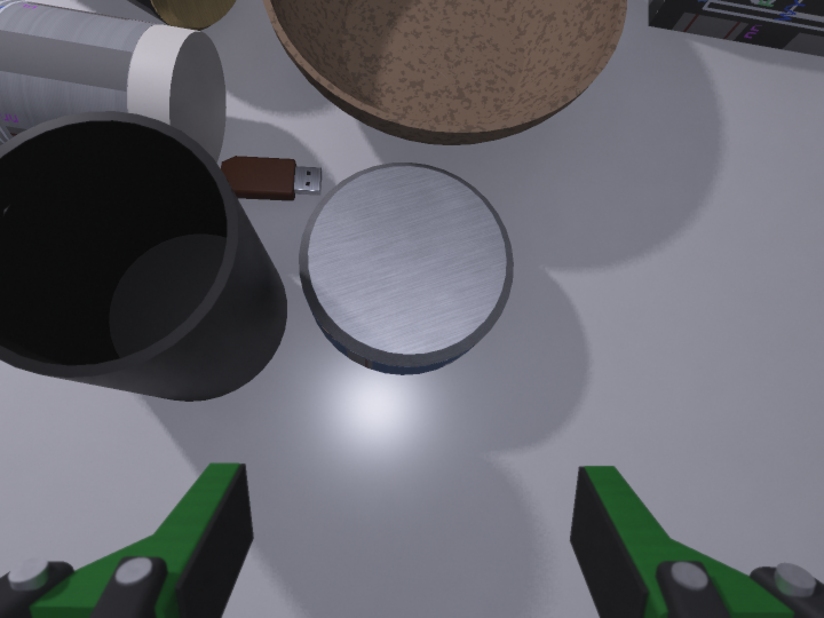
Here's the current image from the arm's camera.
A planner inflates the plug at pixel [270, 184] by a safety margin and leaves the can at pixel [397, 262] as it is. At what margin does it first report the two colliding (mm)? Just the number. 13
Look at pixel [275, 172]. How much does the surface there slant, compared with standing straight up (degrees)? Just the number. 90
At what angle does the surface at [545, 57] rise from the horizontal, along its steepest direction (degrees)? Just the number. 45
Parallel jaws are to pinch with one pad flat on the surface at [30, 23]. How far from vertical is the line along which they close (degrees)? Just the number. 11
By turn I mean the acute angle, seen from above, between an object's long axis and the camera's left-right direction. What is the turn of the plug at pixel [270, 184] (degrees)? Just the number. 1
